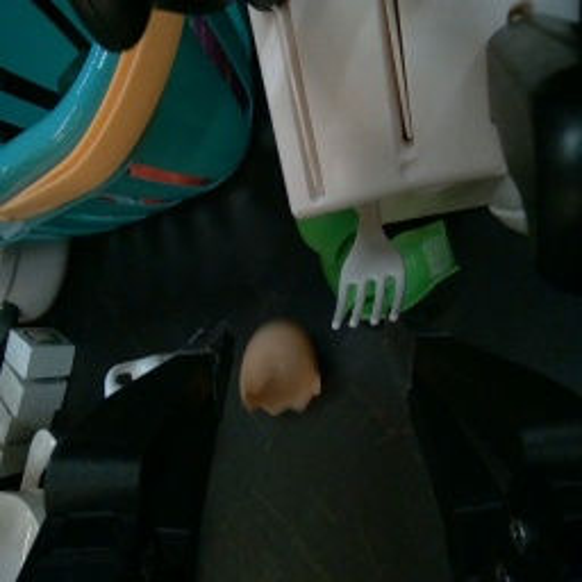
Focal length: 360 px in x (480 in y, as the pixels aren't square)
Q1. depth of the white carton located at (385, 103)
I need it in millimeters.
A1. 104 millimeters

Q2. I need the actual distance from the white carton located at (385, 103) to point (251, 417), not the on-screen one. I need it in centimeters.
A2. 19.4 centimeters

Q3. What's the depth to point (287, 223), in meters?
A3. 0.253 meters

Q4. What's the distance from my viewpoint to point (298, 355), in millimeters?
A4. 219 millimeters

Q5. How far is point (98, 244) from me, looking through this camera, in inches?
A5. 13.5 inches

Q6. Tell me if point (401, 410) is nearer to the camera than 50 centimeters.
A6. yes

